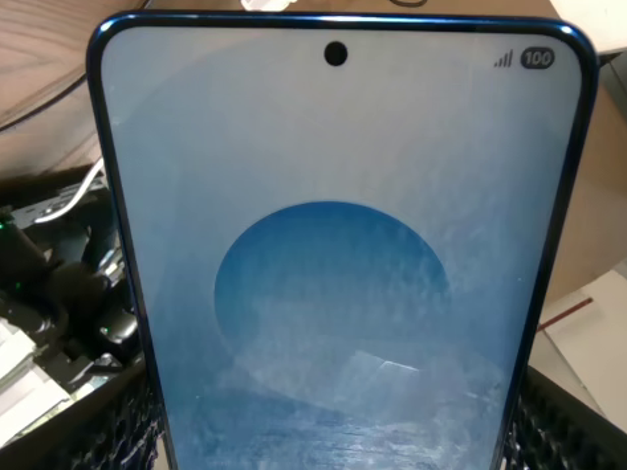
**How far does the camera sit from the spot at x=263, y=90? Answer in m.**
The camera sees the spot at x=263, y=90 at a depth of 0.064 m.

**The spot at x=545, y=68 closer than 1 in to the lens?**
no

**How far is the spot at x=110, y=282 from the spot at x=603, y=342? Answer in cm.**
The distance of the spot at x=110, y=282 from the spot at x=603, y=342 is about 311.6 cm.

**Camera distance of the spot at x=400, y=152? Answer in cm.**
The range from the camera to the spot at x=400, y=152 is 6.5 cm.

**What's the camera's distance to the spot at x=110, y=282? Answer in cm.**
The spot at x=110, y=282 has a depth from the camera of 47.6 cm.

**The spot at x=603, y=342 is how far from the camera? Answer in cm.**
In camera coordinates, the spot at x=603, y=342 has a depth of 267.8 cm.

